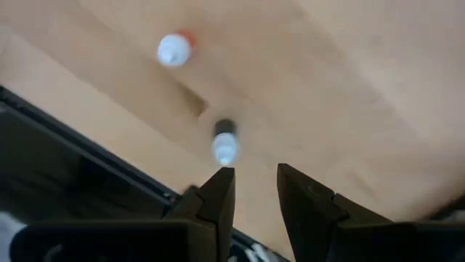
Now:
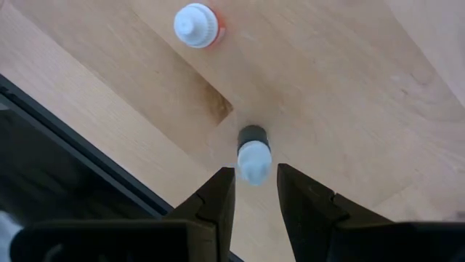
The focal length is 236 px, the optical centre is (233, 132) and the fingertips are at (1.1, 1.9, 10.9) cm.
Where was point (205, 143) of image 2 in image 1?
[188, 133]
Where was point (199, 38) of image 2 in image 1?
[178, 59]
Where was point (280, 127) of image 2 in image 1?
[247, 118]
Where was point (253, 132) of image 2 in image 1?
[226, 126]
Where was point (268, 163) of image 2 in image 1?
[237, 148]
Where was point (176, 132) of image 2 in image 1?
[164, 127]
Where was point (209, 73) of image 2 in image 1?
[188, 81]
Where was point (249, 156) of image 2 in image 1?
[223, 144]
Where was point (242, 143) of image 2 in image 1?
[217, 133]
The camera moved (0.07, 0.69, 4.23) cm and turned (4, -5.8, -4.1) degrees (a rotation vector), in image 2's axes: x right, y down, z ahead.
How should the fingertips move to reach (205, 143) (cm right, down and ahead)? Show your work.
Same point in image 1: (188, 133)
Lens distortion: small
With the camera's turn undone = (188, 133) rotated by (-4, 5.8, 4.1) degrees = (212, 147)
Shift in x = 212 - 205 = 7 px, too small to triangulate
Depth by eye: about 15.5 cm
Right of the camera = (x - centre x) * depth / focal length = (205 - 233) * 15.5 / 236 = -1.8 cm
Down from the camera = (y - centre y) * depth / focal length = (143 - 132) * 15.5 / 236 = 0.7 cm
Offset = (right, down, depth) - fingertips = (-1.8, 0.7, 15.5) - (1.1, 1.9, 10.9) = (-2.9, -1.2, 4.6) cm
Between the fingers? no
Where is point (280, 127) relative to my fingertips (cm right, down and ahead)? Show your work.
Same point in image 1: (247, 118)
Lens distortion: small
With the camera's turn undone = (247, 118) rotated by (-4, 5.8, 4.1) degrees = (272, 136)
Shift in y = 136 - 127 = 9 px, too small to triangulate
Depth by eye: about 14.7 cm
Right of the camera = (x - centre x) * depth / focal length = (280 - 233) * 14.7 / 236 = 2.9 cm
Down from the camera = (y - centre y) * depth / focal length = (127 - 132) * 14.7 / 236 = -0.3 cm
Offset = (right, down, depth) - fingertips = (2.9, -0.3, 14.7) - (1.1, 1.9, 10.9) = (1.8, -2.2, 3.8) cm
Between the fingers? no
